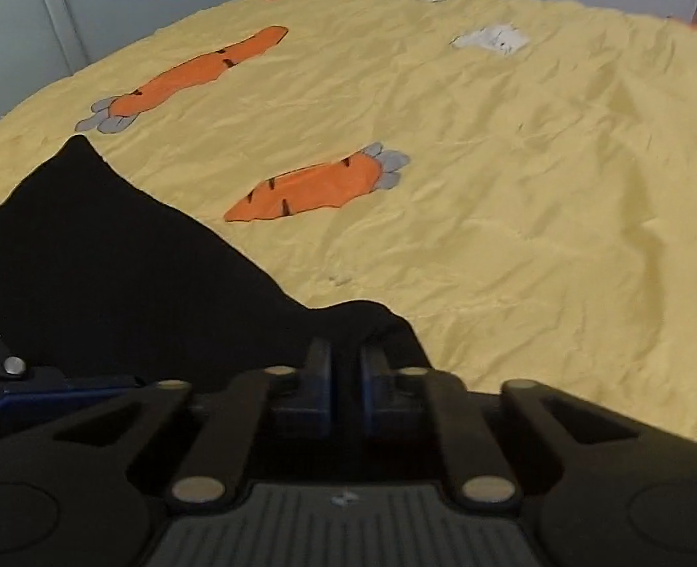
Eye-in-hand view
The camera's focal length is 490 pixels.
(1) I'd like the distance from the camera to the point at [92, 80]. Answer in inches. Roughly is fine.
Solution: Estimated at 20 inches.
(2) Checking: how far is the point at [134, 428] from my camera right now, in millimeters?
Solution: That's 73 millimeters.
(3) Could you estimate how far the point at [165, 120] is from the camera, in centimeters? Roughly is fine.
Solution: It's 37 centimeters away.
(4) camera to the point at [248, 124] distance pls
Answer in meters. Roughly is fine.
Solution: 0.34 meters or so.
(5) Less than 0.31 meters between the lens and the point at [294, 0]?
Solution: No
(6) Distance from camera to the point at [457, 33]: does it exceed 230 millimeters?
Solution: Yes
